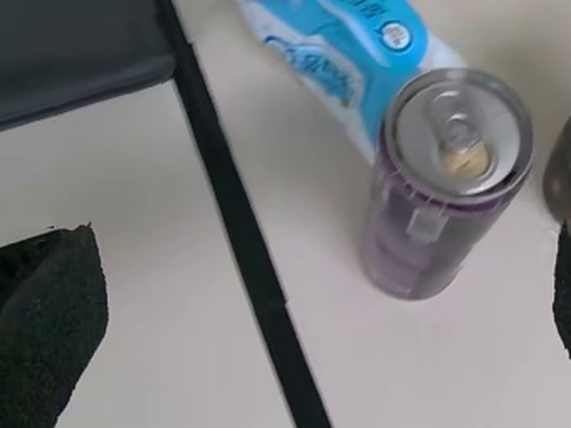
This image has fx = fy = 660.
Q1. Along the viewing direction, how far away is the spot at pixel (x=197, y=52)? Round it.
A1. About 0.42 m.

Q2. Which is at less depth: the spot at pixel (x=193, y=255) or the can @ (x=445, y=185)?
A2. The can @ (x=445, y=185).

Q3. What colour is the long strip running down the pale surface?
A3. The strip is black.

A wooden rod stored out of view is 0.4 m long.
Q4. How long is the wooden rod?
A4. 0.4 m long

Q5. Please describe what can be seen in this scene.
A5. A purple and silver drink can stands on a pale surface, with a blue and white packet lying behind it. A black strip crosses the surface, and a dark flat object sits in the upper left corner. Dark gripper fingers show at the left and right edges, and part of another dark object is visible on the right.

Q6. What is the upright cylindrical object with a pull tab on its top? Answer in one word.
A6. Can

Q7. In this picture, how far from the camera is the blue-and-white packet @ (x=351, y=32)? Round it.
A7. About 0.35 m.

